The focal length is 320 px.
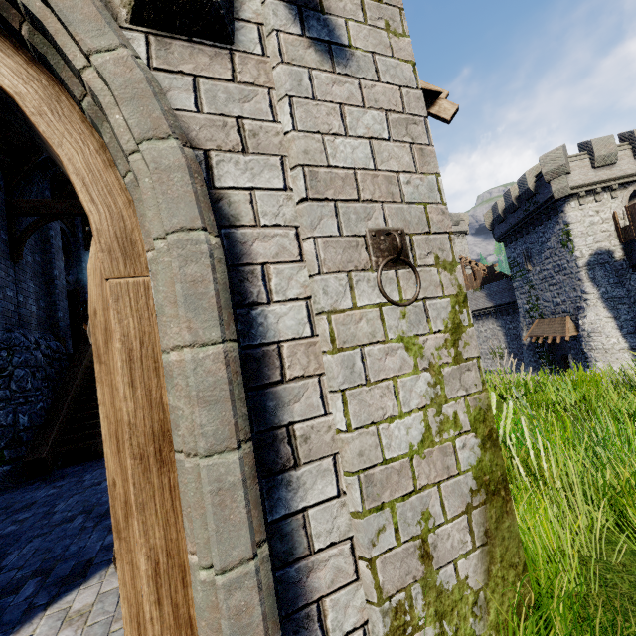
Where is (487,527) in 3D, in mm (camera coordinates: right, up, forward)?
(891, -1100, 1673)

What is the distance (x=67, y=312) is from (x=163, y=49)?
44.5ft

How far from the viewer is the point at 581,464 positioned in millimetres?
3232

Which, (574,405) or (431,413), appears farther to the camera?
(574,405)

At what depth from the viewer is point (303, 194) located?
5.12 feet

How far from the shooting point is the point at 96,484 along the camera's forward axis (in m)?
5.77

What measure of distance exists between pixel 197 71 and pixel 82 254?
56.2 feet

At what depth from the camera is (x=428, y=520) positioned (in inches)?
61.0

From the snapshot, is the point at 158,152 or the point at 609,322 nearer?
the point at 158,152

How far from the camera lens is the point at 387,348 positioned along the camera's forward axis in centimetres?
161

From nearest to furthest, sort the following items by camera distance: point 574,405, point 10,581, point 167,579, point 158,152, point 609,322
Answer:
point 158,152 < point 167,579 < point 10,581 < point 574,405 < point 609,322

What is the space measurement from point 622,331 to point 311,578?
27.1 meters

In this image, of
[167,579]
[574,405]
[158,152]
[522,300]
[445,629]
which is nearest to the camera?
[158,152]

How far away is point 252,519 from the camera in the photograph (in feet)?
3.61

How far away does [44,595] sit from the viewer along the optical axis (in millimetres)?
2836

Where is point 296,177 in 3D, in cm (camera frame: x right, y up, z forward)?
(-11, 70, 158)

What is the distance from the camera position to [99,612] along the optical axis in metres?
2.50

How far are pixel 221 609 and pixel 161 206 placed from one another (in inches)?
51.9

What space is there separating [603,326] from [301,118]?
26.7 m

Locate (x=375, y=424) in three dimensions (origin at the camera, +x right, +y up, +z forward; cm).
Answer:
(27, -51, 152)

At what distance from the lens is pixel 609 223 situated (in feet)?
69.8

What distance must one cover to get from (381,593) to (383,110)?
246 cm

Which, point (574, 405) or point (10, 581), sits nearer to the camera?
point (10, 581)
